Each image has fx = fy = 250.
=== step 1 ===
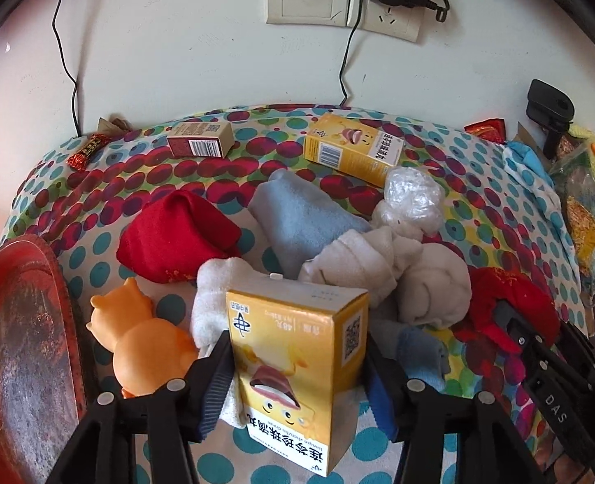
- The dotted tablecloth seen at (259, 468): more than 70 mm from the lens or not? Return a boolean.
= true
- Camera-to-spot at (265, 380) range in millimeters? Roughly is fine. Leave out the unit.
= 89
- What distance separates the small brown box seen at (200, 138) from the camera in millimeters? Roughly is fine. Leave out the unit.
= 214
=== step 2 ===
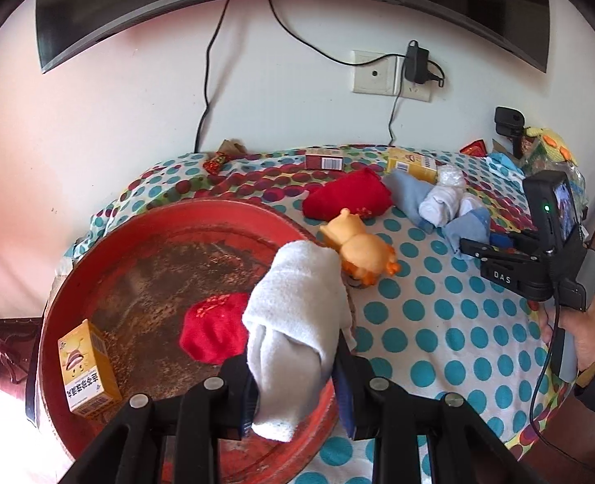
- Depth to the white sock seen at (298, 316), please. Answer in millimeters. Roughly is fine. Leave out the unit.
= 92
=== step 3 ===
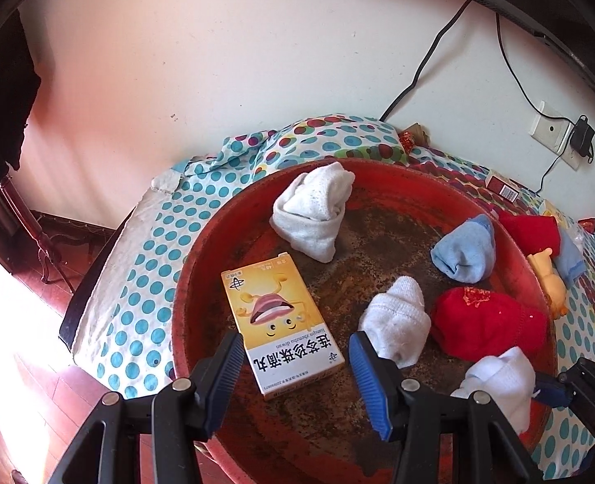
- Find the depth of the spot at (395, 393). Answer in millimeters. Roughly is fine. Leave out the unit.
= 67
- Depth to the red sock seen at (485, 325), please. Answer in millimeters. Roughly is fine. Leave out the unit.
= 137
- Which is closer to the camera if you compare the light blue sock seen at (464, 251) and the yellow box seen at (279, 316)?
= yellow box
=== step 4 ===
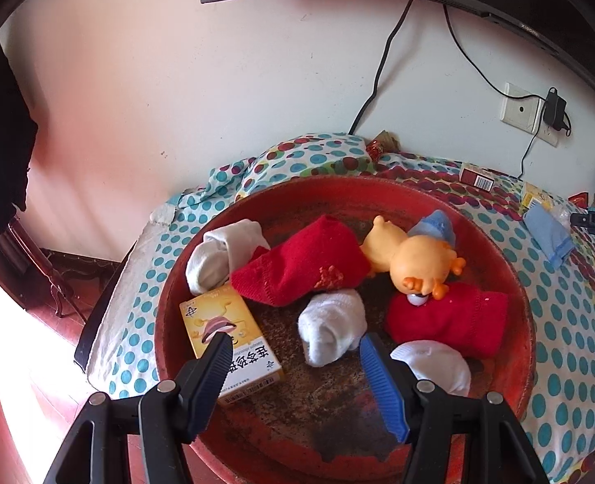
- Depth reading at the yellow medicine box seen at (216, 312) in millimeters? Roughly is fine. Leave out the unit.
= 177
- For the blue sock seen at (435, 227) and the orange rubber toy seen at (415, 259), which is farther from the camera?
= blue sock
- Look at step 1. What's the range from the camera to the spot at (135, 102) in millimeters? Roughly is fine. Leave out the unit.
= 248
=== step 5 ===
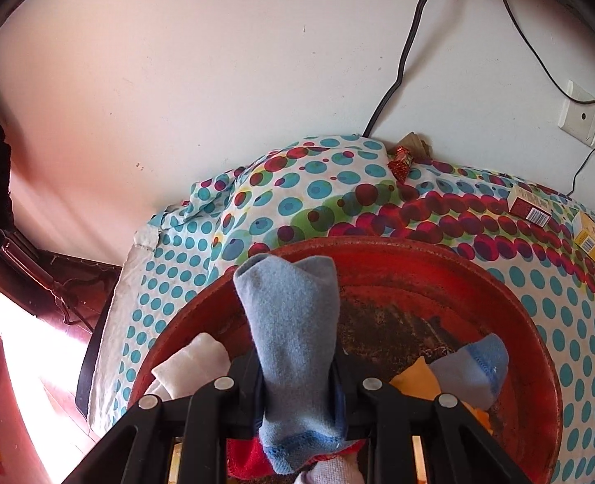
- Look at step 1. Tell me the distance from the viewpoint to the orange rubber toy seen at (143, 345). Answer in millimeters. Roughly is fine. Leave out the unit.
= 108
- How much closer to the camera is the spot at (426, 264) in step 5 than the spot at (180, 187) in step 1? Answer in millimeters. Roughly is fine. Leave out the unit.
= 37
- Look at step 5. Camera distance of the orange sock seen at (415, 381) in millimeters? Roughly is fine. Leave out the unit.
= 109
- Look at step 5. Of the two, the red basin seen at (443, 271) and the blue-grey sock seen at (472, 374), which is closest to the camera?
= blue-grey sock
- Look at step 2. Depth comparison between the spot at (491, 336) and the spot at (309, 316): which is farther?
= spot at (491, 336)
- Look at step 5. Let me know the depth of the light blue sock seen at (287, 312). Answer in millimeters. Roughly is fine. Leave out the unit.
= 90
